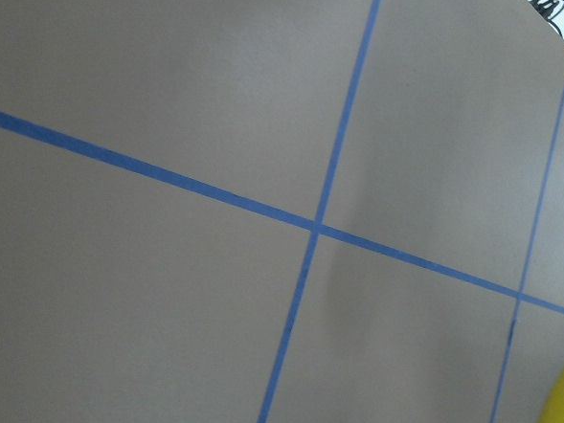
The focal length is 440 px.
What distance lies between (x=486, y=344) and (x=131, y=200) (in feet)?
1.692

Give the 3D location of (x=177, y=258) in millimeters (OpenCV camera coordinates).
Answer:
(-85, 39, 364)

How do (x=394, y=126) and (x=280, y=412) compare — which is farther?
(x=394, y=126)

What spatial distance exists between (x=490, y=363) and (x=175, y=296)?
1.561 feet

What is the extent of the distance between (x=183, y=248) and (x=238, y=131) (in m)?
0.111

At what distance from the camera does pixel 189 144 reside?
1.195 ft

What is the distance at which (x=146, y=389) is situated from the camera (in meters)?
0.356

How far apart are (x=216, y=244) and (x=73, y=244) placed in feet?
0.368

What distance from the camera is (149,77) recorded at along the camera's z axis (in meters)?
0.344

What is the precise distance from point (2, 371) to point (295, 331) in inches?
9.47

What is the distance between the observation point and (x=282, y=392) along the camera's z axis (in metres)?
0.427

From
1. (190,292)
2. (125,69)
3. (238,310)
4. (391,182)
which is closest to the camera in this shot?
(125,69)

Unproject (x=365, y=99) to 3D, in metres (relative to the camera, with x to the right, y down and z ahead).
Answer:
(0.087, -0.118, 0.465)

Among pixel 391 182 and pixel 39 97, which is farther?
pixel 391 182

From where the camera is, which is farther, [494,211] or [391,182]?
[494,211]

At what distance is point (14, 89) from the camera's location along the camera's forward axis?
0.297m

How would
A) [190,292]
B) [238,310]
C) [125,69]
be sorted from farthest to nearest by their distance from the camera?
[238,310] → [190,292] → [125,69]

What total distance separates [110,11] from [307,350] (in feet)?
1.123

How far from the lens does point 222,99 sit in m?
0.378

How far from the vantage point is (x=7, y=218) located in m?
0.299

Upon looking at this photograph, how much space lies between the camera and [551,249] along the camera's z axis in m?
0.688

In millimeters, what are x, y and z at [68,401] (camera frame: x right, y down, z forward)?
(-156, 139, 325)

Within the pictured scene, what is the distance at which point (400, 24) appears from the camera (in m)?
0.486
